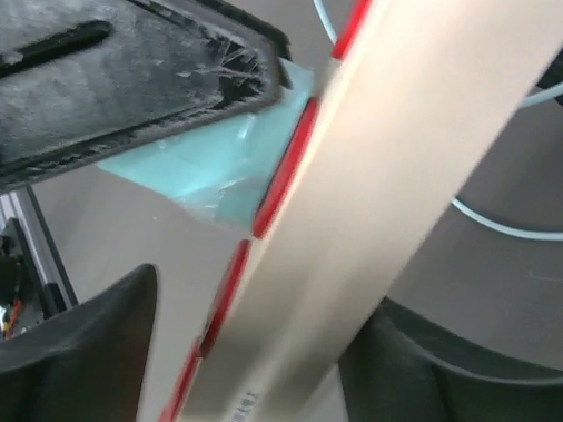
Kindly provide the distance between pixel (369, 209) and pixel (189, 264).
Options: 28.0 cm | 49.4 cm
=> 28.0 cm
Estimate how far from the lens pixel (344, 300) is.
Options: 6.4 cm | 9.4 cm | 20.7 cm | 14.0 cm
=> 9.4 cm
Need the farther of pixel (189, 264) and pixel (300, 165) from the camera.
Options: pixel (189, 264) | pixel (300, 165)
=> pixel (189, 264)
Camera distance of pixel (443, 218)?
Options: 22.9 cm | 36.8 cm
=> 22.9 cm
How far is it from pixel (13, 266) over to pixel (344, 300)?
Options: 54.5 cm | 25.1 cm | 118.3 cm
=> 54.5 cm
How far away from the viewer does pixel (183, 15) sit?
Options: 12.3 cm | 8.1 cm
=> 8.1 cm
